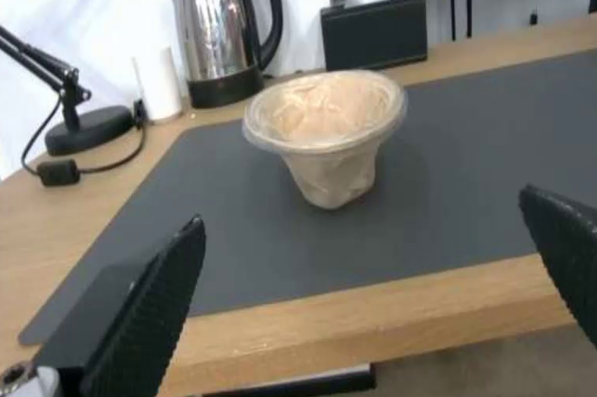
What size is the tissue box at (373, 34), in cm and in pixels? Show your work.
Physical size ≈ 19.9 cm
Edge pixels: (323, 44), (425, 24)
Apparent size = √((425 - 323)² + (44 - 24)²) = 104 px
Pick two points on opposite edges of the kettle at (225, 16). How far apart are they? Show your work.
Physical size ≈ 20.2 cm
Edge pixels: (176, 23), (282, 9)
Apparent size = √((282 - 176)² + (23 - 9)²) = 107 px
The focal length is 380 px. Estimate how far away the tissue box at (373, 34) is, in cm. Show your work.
Distance from the camera = focal length × physical size / apparent size = 380 × 19.9 / 104 = 72.7 cm
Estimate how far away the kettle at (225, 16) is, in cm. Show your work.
Distance from the camera = focal length × physical size / apparent size = 380 × 20.2 / 107 = 71.7 cm
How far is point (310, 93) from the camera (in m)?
0.45
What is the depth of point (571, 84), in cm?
49.7
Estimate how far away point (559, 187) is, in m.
0.31
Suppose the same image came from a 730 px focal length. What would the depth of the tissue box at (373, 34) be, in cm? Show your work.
Distance from the camera = focal length × physical size / apparent size = 730 × 19.9 / 104 = 139.7 cm
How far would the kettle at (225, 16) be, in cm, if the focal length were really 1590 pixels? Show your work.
Distance from the camera = focal length × physical size / apparent size = 1590 × 20.2 / 107 = 300.2 cm
